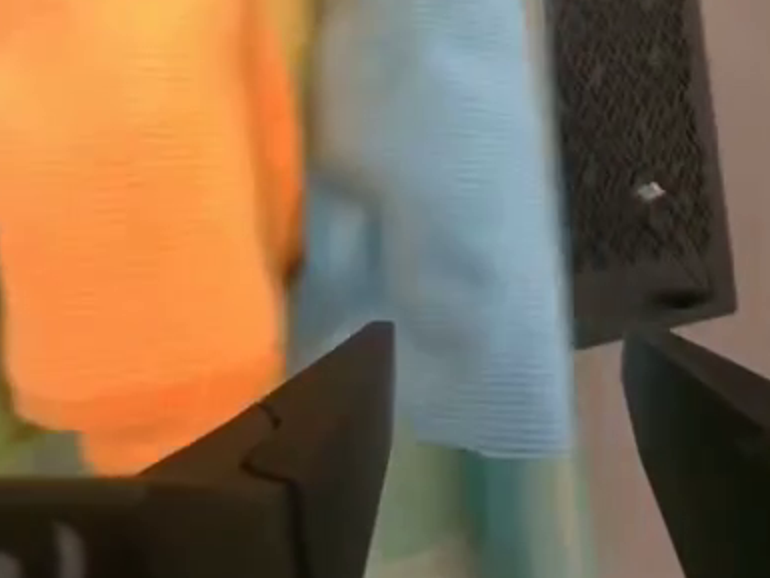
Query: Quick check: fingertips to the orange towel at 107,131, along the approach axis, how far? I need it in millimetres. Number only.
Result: 31
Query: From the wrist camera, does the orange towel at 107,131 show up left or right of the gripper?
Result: left
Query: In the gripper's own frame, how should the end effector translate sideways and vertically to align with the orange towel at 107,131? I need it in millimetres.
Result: 77 left, 30 up
